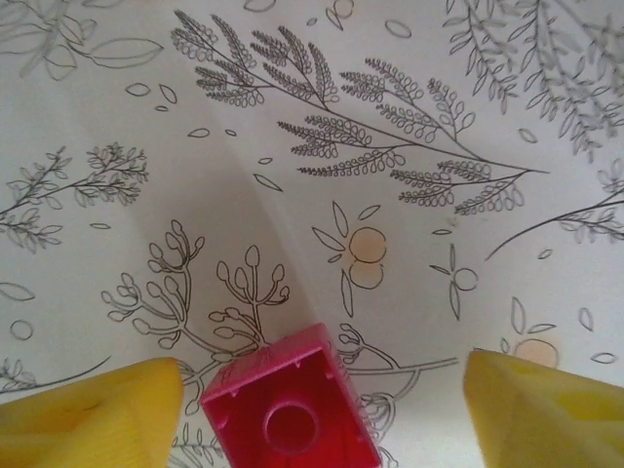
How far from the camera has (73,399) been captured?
7.2 centimetres

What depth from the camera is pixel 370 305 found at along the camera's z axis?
0.354ft

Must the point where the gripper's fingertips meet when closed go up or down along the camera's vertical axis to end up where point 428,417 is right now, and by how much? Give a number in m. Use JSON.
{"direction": "down", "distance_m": 0.018}

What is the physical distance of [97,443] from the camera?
2.38 inches

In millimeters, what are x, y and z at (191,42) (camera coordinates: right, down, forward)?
(-35, -55, 107)

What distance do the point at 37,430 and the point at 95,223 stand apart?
0.192ft

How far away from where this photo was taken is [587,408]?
0.232 ft

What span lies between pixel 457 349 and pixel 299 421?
0.05 meters

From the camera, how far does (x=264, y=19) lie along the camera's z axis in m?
0.11

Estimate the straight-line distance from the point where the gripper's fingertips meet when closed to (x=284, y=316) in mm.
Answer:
21

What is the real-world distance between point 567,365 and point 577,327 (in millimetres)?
11

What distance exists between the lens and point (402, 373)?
0.355 ft

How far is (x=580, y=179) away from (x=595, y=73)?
30 mm

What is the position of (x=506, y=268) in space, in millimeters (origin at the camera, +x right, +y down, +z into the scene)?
(54, 10, 107)

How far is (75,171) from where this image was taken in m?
0.11

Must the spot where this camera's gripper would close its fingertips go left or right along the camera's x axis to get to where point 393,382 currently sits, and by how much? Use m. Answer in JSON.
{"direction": "right", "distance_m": 0.021}

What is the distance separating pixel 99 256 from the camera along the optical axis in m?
0.11

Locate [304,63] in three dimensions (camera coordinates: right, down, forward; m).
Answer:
(-0.003, -0.048, 0.107)

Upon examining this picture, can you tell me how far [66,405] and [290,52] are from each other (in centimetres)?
10.0

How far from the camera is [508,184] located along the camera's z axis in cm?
10.7

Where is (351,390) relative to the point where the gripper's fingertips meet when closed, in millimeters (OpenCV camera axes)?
(7, 4, 1)

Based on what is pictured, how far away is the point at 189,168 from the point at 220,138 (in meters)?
0.01
